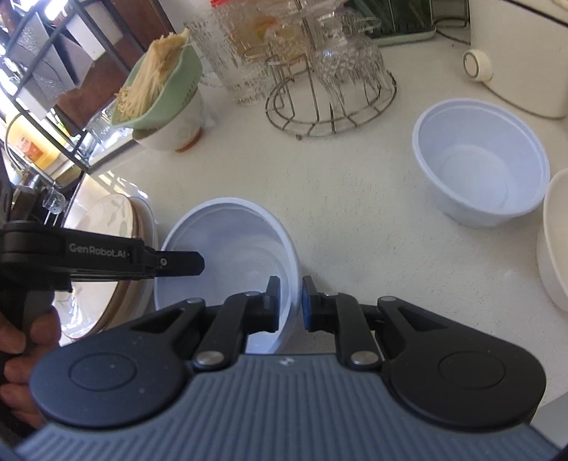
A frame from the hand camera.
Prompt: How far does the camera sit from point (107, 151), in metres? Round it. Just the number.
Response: 0.47

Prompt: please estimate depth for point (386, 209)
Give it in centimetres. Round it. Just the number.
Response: 21

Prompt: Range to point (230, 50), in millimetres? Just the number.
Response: 295

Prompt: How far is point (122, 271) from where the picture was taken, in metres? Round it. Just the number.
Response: 0.13

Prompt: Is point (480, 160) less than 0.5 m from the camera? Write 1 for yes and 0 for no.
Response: 1

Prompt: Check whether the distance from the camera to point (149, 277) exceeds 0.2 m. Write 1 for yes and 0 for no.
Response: 0

